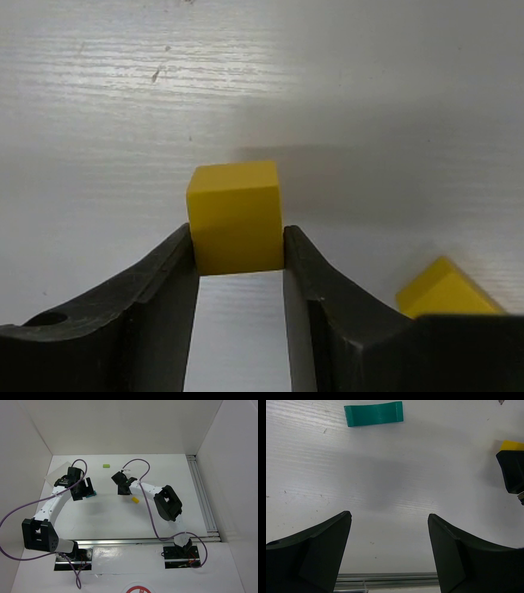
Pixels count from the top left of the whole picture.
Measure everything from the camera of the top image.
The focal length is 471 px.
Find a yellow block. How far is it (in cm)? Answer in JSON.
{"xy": [234, 206], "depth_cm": 12.4}
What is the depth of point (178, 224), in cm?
18.1
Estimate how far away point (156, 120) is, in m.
0.172
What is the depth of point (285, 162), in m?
0.171
